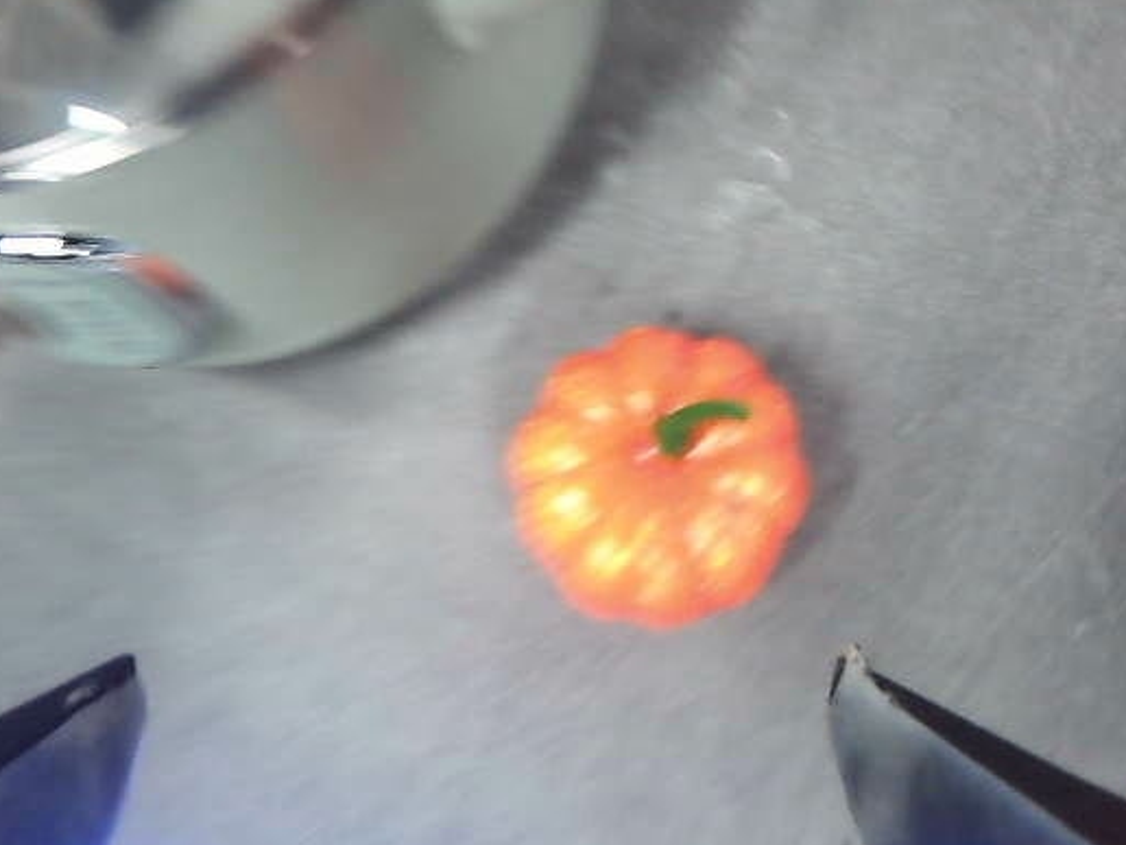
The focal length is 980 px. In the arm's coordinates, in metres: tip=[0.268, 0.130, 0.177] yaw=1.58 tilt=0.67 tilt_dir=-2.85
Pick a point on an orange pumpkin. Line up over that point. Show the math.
Orange pumpkin: at (655, 463)
Where the gripper would land: (605, 727)
Gap right in the picture ≈ 0.019 m
Gap up in the picture ≈ 0.068 m
Picture right, in the arm's axes = (cos(yaw), sin(yaw)) = (cos(1.58), sin(1.58)) = (-0.009, 1.000)
Picture up, in the arm's axes = (-sin(yaw), cos(yaw)) = (-1.000, -0.009)
Move = gap right · picture right + gap up · picture up = 0.019 · (-0.009, 1.000) + 0.068 · (-1.000, -0.009) = (-0.068, 0.018) m
Goal = tip + move = (0.268, 0.130) + (-0.068, 0.018) = (0.200, 0.148) m
Length of the move = √((-0.068)² + 0.018²) = 0.070 m
Lined up before moving (within 0.02 m)? 0.070 ≥ 0.02, so no
